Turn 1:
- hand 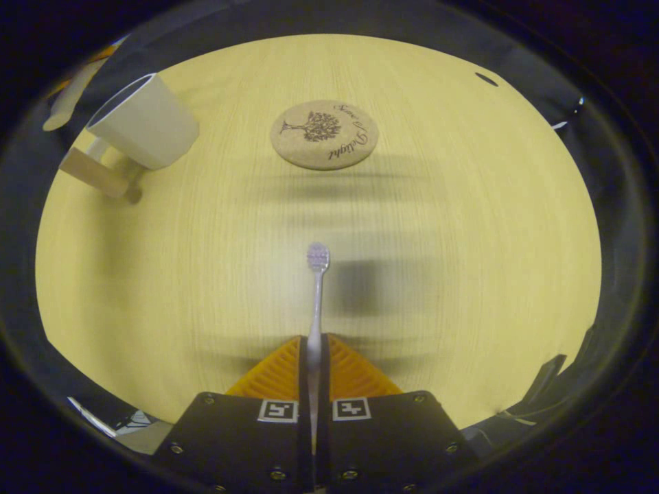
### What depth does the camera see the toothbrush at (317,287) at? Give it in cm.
about 14.1 centimetres

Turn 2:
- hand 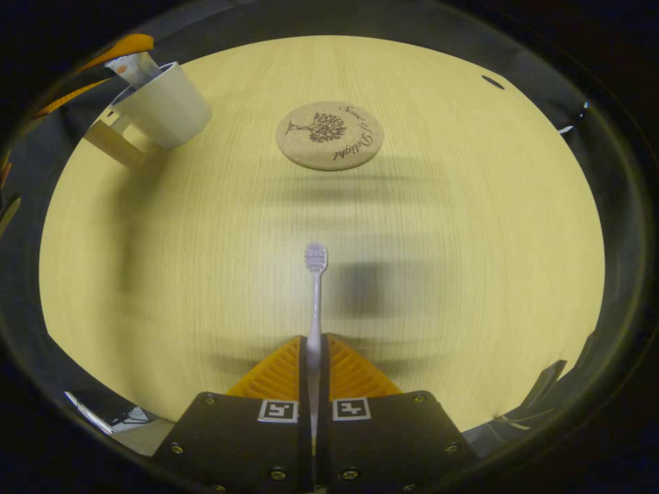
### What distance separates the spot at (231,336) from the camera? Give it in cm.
about 13.7 centimetres

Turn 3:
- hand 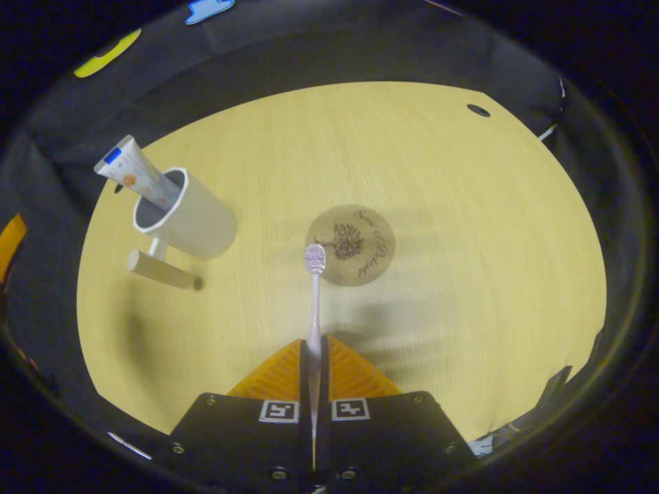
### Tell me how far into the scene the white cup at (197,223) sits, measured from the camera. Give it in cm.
about 17.3 centimetres

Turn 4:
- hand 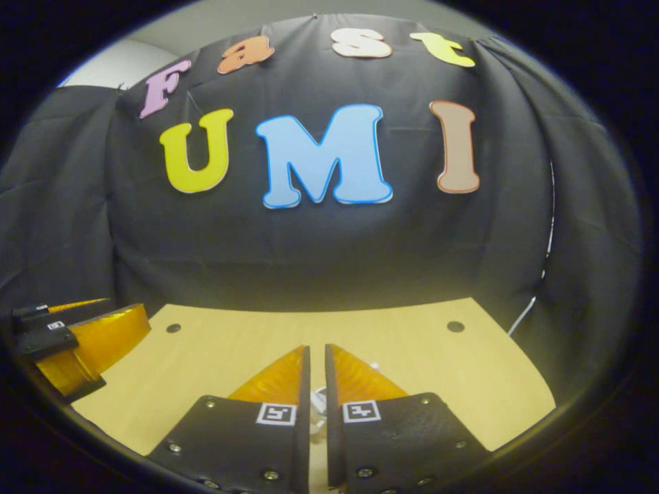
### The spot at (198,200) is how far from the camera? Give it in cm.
about 56.4 centimetres

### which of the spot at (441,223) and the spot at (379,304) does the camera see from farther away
the spot at (379,304)

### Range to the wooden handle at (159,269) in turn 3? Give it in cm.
about 15.5 centimetres

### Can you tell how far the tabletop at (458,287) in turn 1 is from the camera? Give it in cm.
about 14.4 centimetres

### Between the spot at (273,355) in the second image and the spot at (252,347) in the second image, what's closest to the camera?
the spot at (273,355) in the second image

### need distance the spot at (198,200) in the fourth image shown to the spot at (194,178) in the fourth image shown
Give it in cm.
about 8.5 centimetres

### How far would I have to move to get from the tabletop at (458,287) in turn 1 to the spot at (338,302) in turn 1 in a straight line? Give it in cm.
about 9.2 centimetres

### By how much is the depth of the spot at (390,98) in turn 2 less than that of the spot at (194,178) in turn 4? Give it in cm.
37.7 centimetres

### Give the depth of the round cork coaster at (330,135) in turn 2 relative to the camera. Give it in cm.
about 16.2 centimetres

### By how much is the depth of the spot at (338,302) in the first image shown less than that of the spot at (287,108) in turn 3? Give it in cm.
18.6 centimetres

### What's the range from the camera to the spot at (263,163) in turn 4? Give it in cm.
about 52.7 centimetres

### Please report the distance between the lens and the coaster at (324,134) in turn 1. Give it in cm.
about 16.1 centimetres

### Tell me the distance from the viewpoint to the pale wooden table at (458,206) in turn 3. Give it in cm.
about 21.9 centimetres

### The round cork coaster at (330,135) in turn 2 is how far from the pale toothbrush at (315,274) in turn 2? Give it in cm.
about 12.8 centimetres

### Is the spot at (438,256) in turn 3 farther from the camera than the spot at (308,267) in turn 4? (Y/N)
N

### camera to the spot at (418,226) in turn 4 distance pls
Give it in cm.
about 55.7 centimetres

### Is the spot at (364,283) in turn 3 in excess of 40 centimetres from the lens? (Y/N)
N

